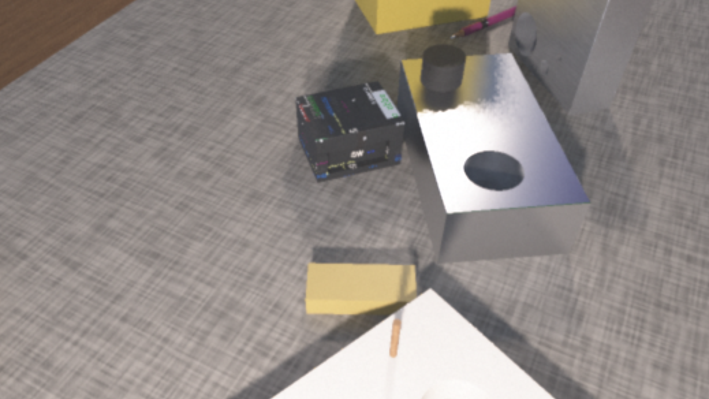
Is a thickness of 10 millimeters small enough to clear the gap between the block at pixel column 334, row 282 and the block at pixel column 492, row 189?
yep
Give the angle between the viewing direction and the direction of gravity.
approximately 45°
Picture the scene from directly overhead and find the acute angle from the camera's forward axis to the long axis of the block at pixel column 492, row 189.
approximately 7°
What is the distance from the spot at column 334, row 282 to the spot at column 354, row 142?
approximately 107 millimeters
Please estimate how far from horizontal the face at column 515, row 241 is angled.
approximately 90°
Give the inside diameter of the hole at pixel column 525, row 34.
approximately 35 millimeters
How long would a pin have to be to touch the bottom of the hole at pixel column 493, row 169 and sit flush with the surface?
approximately 25 millimeters
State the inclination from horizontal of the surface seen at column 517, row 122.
approximately 0°
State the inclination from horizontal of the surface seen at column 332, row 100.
approximately 0°
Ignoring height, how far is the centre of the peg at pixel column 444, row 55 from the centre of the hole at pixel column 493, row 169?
approximately 96 millimeters
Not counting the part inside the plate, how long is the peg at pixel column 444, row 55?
approximately 19 millimeters
